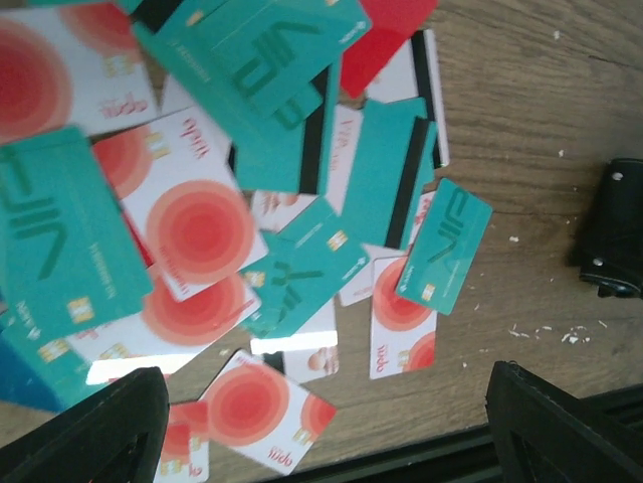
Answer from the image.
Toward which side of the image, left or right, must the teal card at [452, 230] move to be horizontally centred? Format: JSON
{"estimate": "left"}
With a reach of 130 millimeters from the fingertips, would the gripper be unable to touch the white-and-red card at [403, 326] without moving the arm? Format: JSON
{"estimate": true}
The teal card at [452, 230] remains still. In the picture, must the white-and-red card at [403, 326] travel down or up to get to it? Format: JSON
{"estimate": "up"}
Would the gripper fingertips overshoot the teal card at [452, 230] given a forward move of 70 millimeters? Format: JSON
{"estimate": false}
